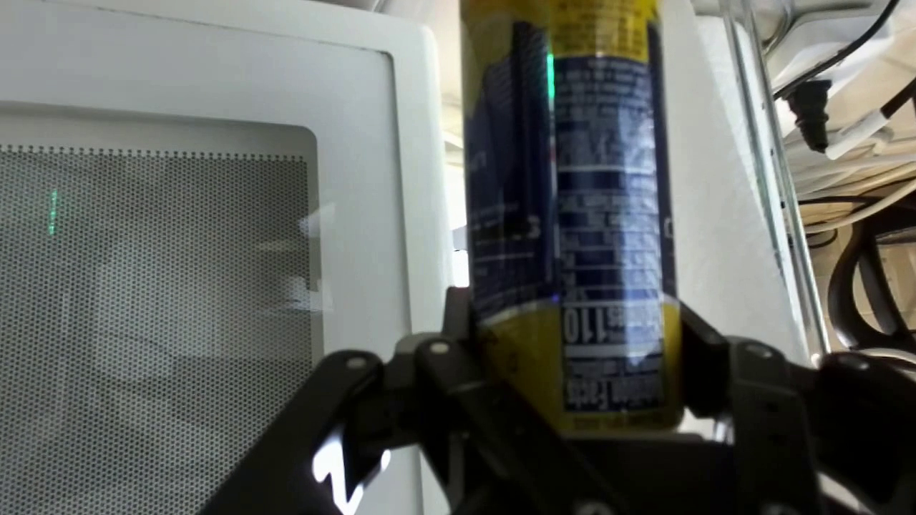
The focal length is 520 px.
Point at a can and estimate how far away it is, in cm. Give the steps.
Location: (570, 227)
Edge pixels: (468, 223), (669, 209)
Span in pixels = √((669 − 468)² + (223 − 209)²) = 201 px
True span ≈ 4.9 cm
Distance = focal length × true span ÷ span in pixels = 520 × 4.9 ÷ 201 = 12.7 cm
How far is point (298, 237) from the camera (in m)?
0.217
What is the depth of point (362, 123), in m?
0.229
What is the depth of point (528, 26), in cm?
12.3
